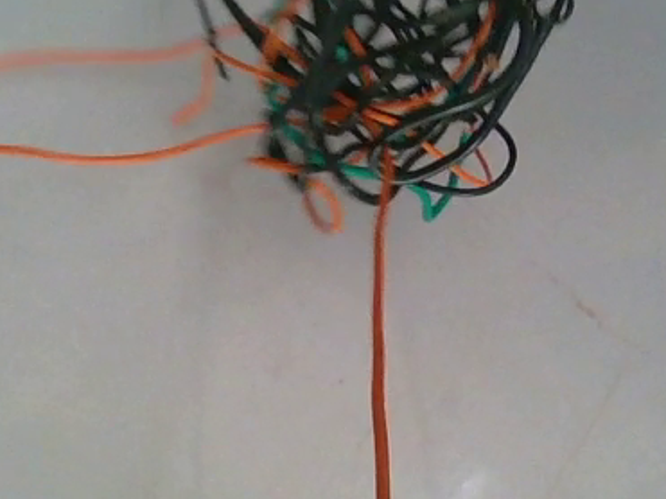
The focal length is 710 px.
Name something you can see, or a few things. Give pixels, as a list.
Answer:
- single taut orange strand (379, 359)

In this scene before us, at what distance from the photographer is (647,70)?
0.305 meters

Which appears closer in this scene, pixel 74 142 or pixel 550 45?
pixel 74 142

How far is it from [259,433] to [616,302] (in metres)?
0.148

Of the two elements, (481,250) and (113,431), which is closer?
(113,431)

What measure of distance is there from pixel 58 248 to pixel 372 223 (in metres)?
0.098

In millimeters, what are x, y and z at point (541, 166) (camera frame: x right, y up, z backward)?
(81, 32, -270)

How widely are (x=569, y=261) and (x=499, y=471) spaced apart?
0.277 ft

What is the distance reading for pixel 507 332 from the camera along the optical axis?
0.806 ft

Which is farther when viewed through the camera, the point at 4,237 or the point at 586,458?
the point at 586,458

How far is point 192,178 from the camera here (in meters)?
0.222

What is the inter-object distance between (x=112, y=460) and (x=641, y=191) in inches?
8.84

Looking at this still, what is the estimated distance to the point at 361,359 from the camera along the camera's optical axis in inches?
8.85

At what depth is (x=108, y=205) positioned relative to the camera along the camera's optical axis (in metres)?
0.211

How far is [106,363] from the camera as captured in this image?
19.9cm

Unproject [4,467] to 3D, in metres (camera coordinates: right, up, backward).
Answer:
(-0.085, -0.057, -0.184)

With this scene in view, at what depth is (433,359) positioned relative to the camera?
9.19 inches

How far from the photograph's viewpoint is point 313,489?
0.209 m
